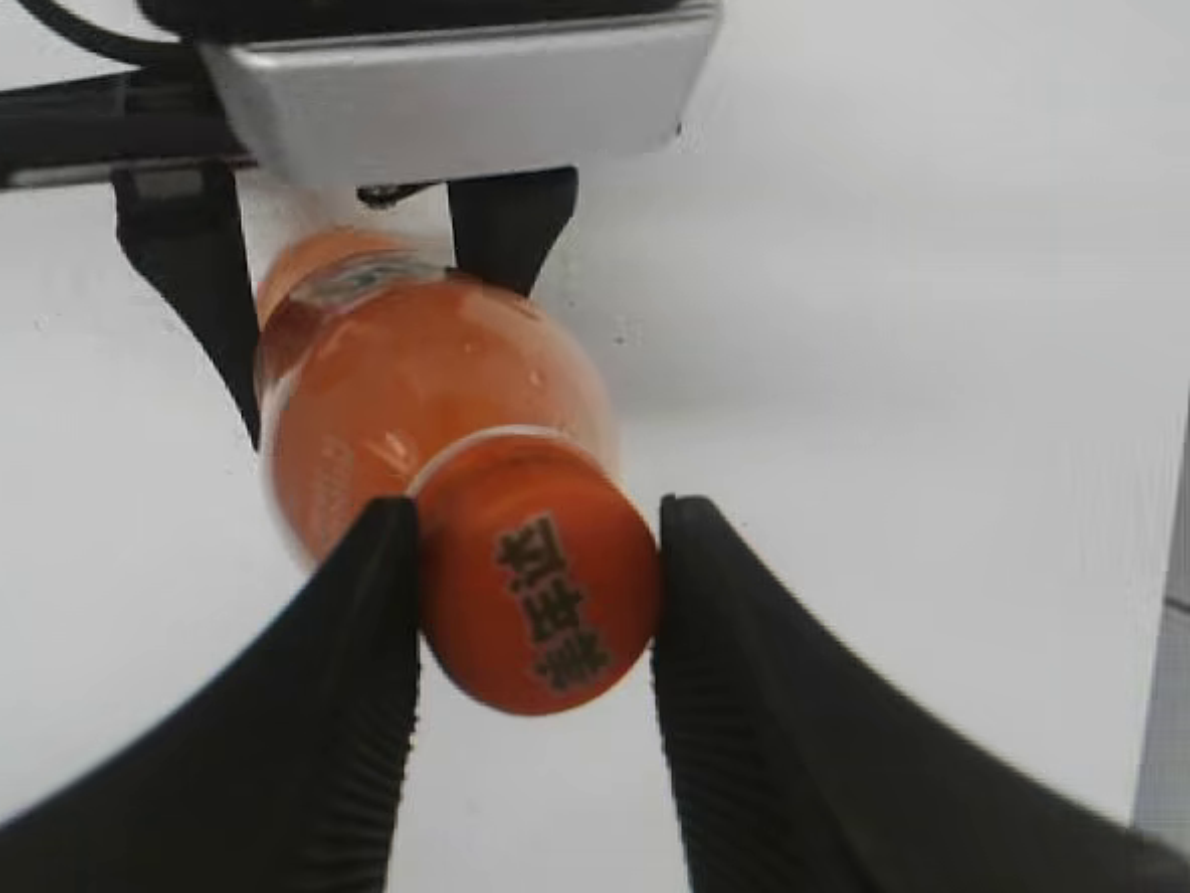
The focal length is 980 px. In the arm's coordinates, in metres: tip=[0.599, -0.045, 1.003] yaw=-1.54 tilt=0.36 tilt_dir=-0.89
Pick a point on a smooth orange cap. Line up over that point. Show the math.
Smooth orange cap: pixel (545, 604)
Where the gripper would land: (541, 580)
Offset right in the image: about -0.003 m
Offset up in the image: about 0.003 m
Image right, in the arm's axes = (cos(yaw), sin(yaw)) = (cos(-1.54), sin(-1.54)) = (0.031, -1.000)
Image up, in the arm's axes = (-sin(yaw), cos(yaw)) = (1.000, 0.031)
Move = offset right * image right + offset up * image up = -0.003 * (0.031, -1.000) + 0.003 * (1.000, 0.031) = (0.003, 0.003) m
New position = tip + move = (0.599, -0.045) + (0.003, 0.003) = (0.602, -0.042) m
Distance to move = sqrt(0.003^2 + 0.003^2) = 0.004 m
Already lined up (within 0.02 m)? 0.004 < 0.02, so yes
